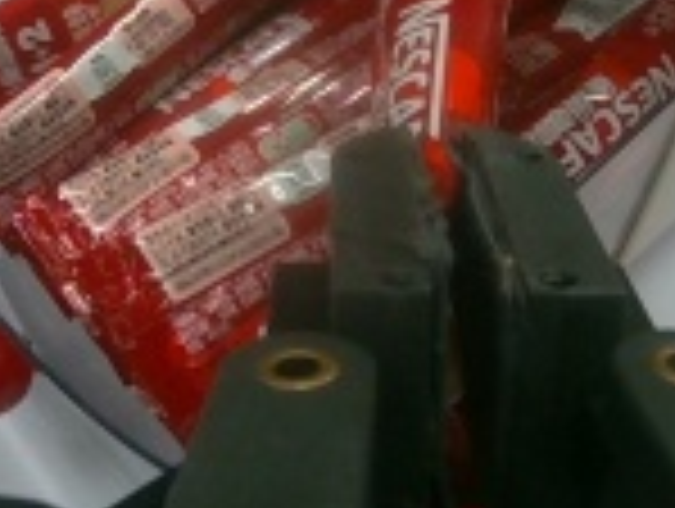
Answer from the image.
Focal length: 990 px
Find the distance between the surface at x=523, y=283 and the camera. In millimetres, please. Tell me briefly. Looks like 77 millimetres.
From this vantage point, how far off is the others at x=133, y=83 (millimetres)? Answer in a sentence. It's roughly 202 millimetres from the lens.
Is the separation between the surface at x=582, y=88 and the camera under 80 millimetres? Yes or no? No.
Along the viewing direction, how far away is the surface at x=79, y=396 (millimetres)? Answer in a sentence. The depth is 204 millimetres.
in the picture how much farther away the surface at x=110, y=306 is than the surface at x=332, y=365
In millimetres, please. Tell me briefly. About 106 millimetres.
What is the depth value of the surface at x=215, y=38 (millimetres)? Tell me briefly. Maybe 213 millimetres.
